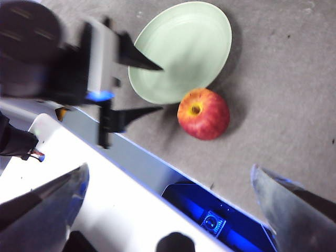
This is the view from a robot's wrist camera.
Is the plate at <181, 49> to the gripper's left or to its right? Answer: right
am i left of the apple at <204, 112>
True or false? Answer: true
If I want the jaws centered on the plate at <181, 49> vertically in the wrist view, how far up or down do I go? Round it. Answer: up: 4 cm
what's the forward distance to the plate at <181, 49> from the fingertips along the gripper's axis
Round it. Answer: 35 cm
